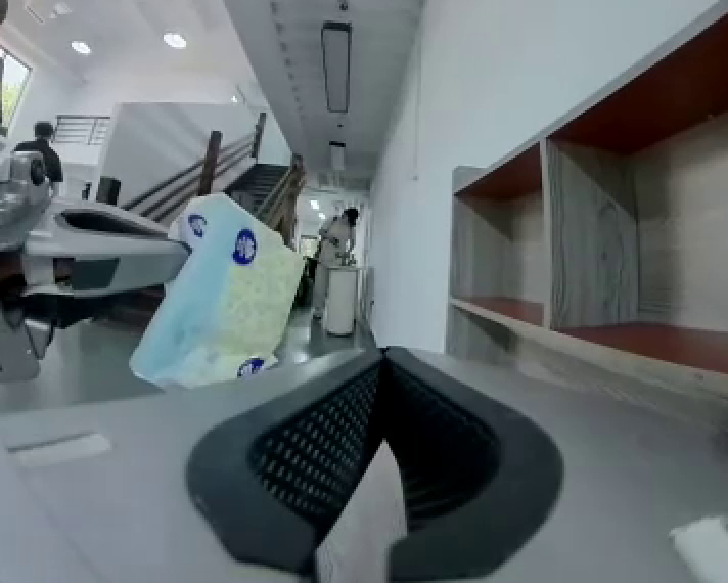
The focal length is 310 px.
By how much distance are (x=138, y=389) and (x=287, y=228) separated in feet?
9.988

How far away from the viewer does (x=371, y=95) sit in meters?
2.696

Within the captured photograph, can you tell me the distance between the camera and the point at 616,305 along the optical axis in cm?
28.4

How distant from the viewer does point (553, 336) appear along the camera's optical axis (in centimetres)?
27.4

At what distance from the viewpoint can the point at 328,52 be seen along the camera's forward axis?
165.6cm

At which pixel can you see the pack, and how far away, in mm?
[223, 285], 199 mm

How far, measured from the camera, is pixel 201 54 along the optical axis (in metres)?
4.297

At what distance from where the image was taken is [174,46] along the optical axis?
13.157 ft

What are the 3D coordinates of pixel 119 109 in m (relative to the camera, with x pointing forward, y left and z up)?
(2.213, 2.421, 1.551)

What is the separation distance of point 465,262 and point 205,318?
492mm

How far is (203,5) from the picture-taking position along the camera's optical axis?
10.025 ft

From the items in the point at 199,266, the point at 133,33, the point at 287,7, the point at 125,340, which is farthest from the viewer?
the point at 133,33

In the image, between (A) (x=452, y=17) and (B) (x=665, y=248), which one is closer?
(B) (x=665, y=248)

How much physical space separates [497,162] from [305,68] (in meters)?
2.811

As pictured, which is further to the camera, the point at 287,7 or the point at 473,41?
the point at 287,7

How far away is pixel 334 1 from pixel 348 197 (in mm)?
3575

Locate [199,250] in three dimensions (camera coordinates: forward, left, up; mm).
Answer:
(190, 107, 22)

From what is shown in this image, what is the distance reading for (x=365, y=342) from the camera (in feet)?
10.616
